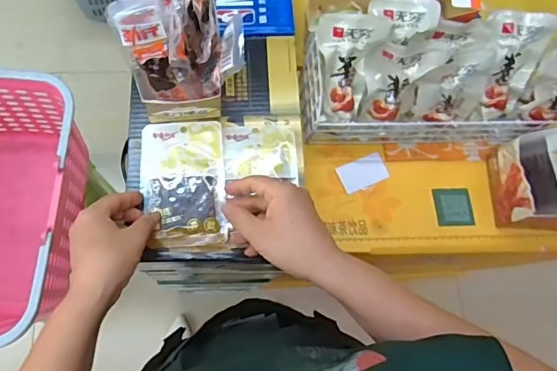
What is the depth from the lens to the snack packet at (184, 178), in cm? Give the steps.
Opposite edges: (179, 122), (188, 251)
True size across the line of sight ≈ 14.3 cm
Apparent size = √((188 − 179)² + (251 − 122)²) = 129 px
Focal length ≈ 470 px
Depth = focal length × true size ÷ apparent size = 470 × 14.3 ÷ 129 = 52.1 cm
